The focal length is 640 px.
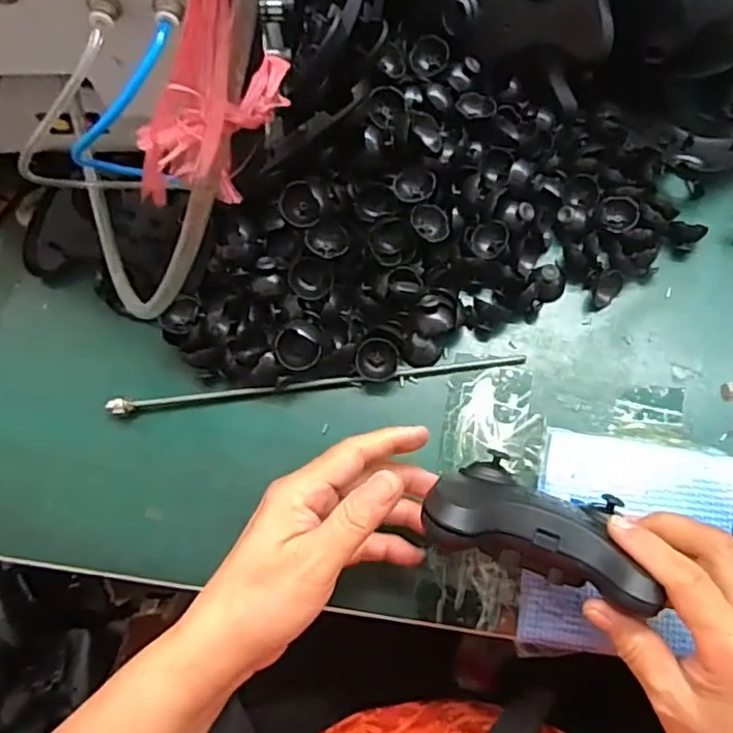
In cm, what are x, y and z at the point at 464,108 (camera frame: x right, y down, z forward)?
(7.1, -17.9, 44.8)

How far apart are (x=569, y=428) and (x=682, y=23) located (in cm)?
27.7

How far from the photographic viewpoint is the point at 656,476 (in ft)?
1.23

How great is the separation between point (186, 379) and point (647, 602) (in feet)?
1.03

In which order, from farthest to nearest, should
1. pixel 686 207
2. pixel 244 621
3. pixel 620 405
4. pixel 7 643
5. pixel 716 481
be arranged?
pixel 7 643, pixel 686 207, pixel 620 405, pixel 716 481, pixel 244 621

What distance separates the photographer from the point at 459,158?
434mm

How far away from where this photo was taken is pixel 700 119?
462 millimetres

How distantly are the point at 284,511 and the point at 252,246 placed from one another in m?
0.20

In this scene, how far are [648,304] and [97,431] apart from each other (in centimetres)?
38.2

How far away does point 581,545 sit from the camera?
0.29 m

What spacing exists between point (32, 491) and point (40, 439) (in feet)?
0.12

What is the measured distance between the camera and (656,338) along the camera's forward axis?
42.6 cm

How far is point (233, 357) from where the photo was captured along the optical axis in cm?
42.4

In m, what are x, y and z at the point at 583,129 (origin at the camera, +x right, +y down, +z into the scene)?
(0.165, -0.178, 0.473)

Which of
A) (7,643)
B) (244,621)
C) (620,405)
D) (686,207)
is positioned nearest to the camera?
(244,621)

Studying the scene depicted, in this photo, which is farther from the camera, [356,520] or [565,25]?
[565,25]

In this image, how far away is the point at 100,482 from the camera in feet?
1.40

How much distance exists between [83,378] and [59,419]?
0.100 feet

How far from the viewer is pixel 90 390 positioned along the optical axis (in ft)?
1.49

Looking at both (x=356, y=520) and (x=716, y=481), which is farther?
(x=716, y=481)

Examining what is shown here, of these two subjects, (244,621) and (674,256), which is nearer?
(244,621)

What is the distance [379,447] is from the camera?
339mm

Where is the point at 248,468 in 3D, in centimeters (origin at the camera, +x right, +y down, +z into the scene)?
(-7.2, 6.6, 42.1)
